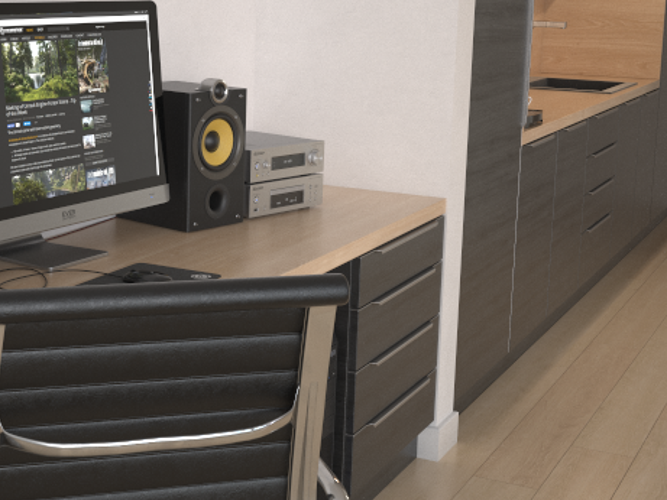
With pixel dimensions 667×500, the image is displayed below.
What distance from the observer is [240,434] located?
1.62 metres

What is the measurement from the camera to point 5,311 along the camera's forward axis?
56.1 inches

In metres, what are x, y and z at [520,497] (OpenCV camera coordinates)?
(0.48, 0.65, 3.49)

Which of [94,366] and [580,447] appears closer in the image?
[94,366]

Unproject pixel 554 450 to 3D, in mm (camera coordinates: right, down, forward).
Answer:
(632, 574, 3844)

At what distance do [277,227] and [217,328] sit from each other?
1.48 meters

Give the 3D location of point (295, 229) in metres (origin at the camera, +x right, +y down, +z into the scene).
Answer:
(-0.09, -0.05, 3.06)

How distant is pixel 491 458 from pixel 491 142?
0.92 m

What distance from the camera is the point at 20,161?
97.6 inches

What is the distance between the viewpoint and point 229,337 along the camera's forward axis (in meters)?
1.61

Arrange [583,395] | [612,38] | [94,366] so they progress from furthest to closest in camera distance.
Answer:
[612,38] → [583,395] → [94,366]

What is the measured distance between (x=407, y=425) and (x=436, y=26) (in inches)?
42.1

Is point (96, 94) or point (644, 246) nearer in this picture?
point (96, 94)

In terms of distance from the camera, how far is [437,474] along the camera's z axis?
3.61m

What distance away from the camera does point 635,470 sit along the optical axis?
3729mm

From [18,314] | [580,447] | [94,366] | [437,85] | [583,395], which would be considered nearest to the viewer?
[18,314]

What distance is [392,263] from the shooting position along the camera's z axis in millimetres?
3216

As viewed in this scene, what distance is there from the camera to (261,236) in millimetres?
2962

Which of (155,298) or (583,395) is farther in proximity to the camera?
(583,395)

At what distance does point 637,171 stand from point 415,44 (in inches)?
118

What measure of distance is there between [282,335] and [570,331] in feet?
11.8

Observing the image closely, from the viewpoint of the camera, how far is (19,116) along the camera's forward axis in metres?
2.47

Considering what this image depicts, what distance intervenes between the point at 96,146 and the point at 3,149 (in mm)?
288
